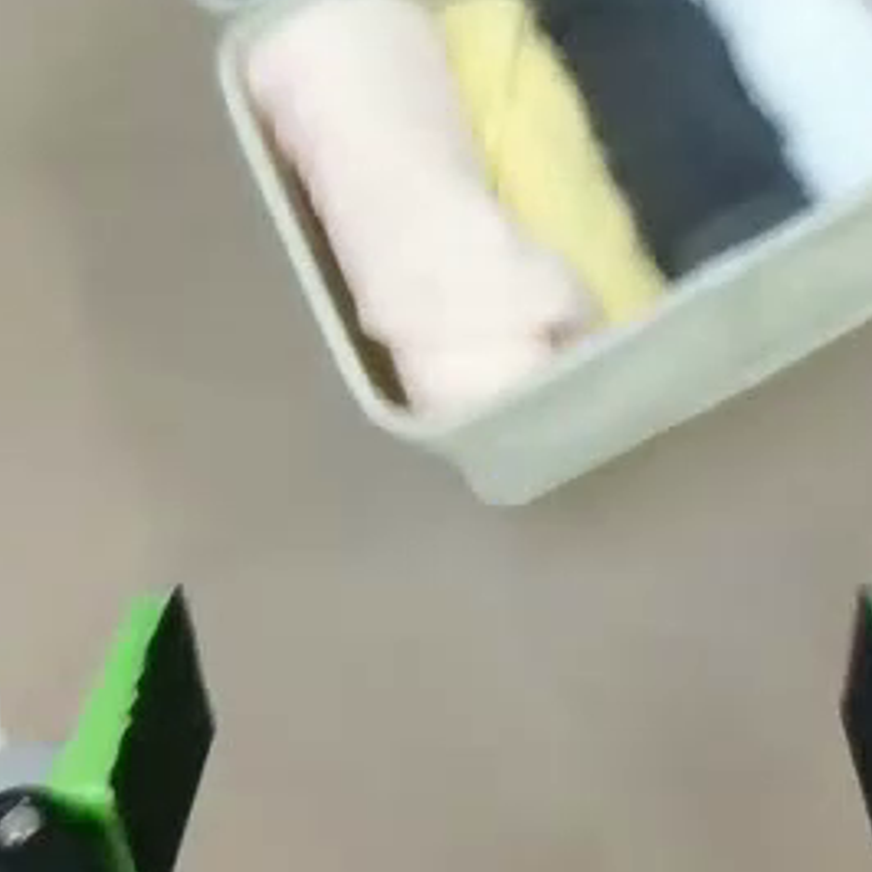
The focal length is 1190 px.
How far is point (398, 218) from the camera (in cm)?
45.9
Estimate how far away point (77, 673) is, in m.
0.57
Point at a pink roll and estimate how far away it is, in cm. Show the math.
Pixel: (349, 80)
Edge pixels: (330, 240), (476, 159)
Apparent size = sqrt((476 - 330)^2 + (240 - 159)^2) = 167 px
True size: about 6.7 cm
Depth = focal length * true size / apparent size = 1190 * 6.7 / 167 = 47.7 cm
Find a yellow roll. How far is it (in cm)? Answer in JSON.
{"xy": [532, 122], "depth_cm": 52.1}
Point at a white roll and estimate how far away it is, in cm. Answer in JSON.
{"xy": [850, 103], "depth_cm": 48.9}
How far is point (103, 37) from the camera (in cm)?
70.9
